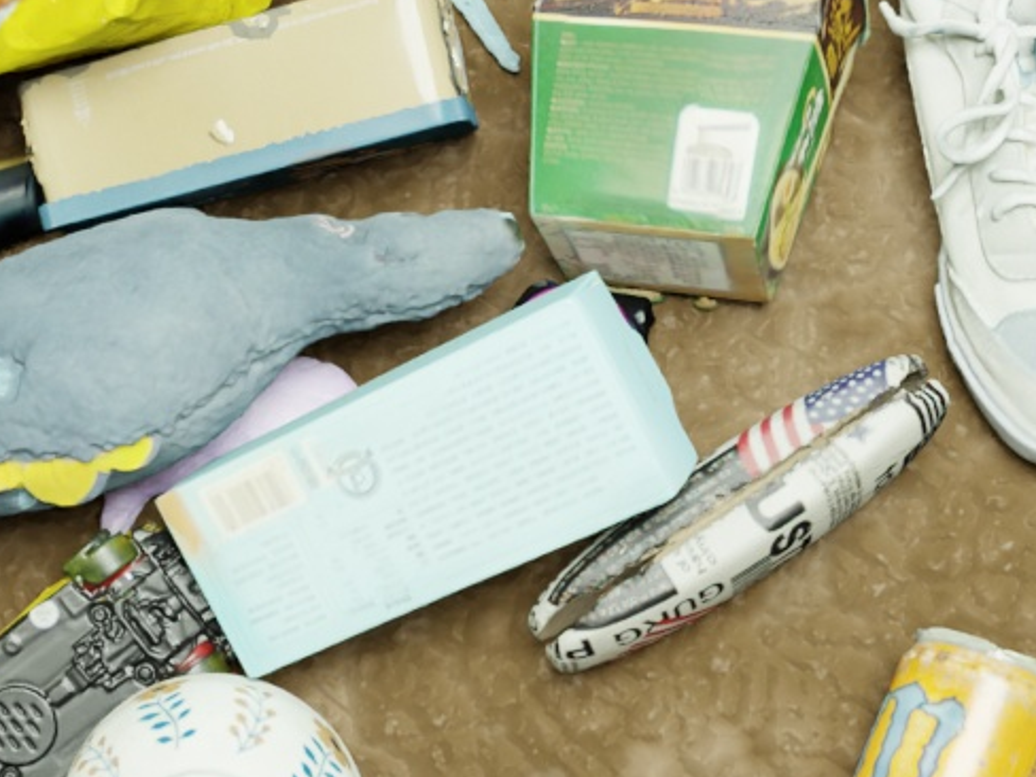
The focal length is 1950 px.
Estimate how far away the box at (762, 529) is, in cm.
67.2
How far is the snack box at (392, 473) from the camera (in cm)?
67.6
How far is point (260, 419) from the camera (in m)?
0.728
